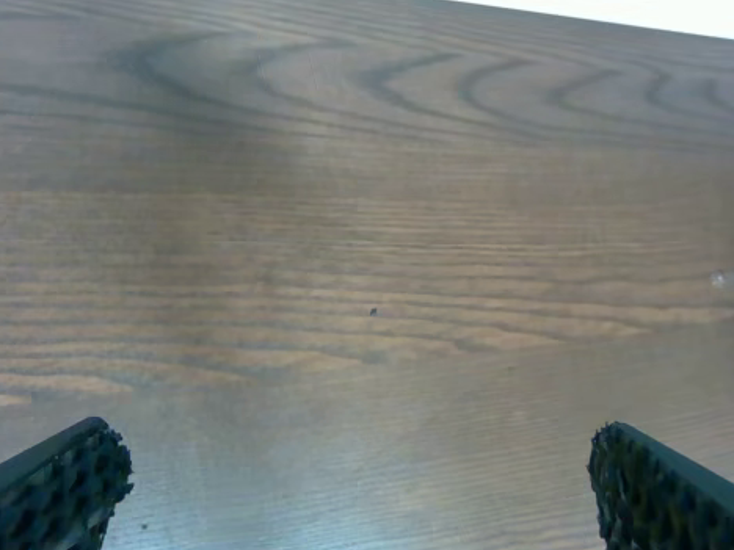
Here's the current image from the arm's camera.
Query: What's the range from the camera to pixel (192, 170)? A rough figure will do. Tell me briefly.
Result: Maybe 384 mm.
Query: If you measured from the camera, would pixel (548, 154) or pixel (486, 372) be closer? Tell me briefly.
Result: Looks like pixel (486, 372).
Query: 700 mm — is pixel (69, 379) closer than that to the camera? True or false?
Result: True.
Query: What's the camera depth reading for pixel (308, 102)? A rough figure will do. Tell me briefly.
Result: Somewhere near 430 mm.
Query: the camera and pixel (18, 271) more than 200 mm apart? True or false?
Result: True.
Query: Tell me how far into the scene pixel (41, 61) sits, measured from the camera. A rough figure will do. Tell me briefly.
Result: 369 mm.
